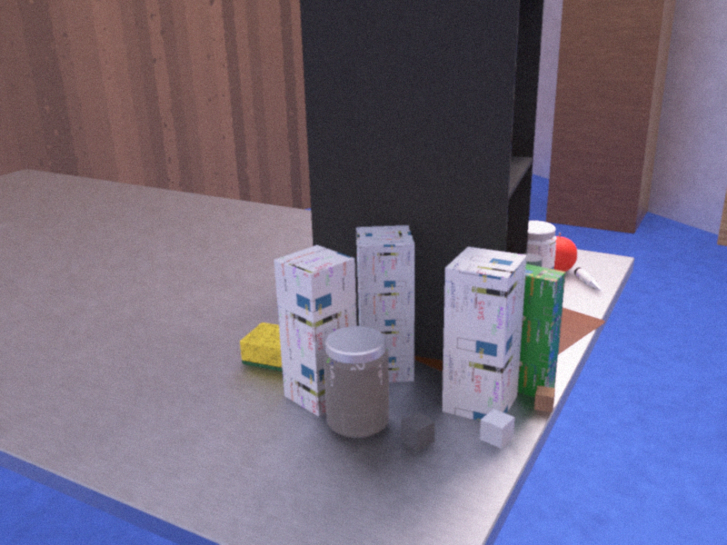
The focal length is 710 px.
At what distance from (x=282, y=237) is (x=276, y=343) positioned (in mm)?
567

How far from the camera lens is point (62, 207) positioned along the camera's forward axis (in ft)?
5.887

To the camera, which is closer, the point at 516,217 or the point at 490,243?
the point at 490,243

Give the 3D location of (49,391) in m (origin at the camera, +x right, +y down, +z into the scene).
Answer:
(-0.432, 0.163, 0.977)

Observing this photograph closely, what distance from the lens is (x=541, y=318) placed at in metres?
0.886

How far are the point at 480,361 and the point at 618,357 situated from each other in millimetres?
2118

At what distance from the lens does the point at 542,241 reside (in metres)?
1.227

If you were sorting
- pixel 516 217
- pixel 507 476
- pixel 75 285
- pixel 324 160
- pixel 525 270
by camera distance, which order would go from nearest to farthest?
pixel 507 476, pixel 525 270, pixel 324 160, pixel 516 217, pixel 75 285

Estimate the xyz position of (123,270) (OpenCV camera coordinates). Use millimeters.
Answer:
(-469, -4, 1387)

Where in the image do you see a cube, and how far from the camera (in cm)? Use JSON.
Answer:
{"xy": [497, 428], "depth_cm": 82.6}

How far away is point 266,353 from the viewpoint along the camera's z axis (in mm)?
1008

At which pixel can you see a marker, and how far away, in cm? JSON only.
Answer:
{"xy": [587, 278], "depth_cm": 125.9}

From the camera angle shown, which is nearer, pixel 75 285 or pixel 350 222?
pixel 350 222

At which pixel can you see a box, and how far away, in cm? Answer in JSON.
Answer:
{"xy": [389, 292], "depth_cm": 92.3}

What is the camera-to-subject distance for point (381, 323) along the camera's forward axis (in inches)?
37.00

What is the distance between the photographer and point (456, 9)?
0.845 meters

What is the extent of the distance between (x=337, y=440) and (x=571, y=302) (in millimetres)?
538

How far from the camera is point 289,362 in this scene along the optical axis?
91.7 cm

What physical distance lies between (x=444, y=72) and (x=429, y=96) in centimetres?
3.6

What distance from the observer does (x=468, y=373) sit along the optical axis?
86.8 cm
